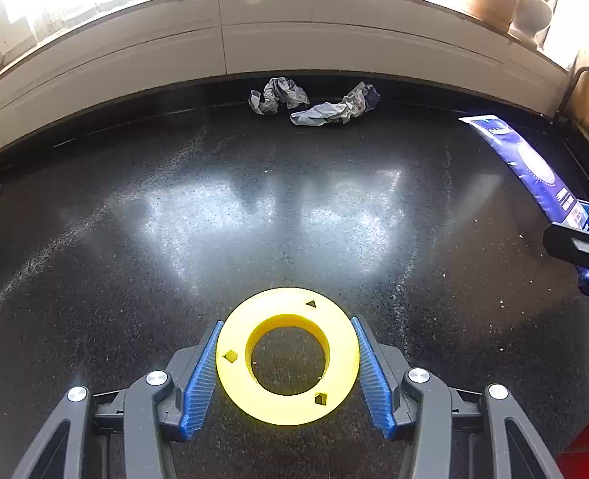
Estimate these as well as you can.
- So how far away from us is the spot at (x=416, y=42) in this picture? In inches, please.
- 12.0 in
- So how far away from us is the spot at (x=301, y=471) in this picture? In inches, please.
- 5.6 in
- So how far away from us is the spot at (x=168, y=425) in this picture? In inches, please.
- 2.2 in
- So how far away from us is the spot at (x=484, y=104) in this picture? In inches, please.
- 14.8 in
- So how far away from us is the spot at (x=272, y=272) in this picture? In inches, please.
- 8.8 in
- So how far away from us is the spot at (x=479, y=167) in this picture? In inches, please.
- 12.4 in
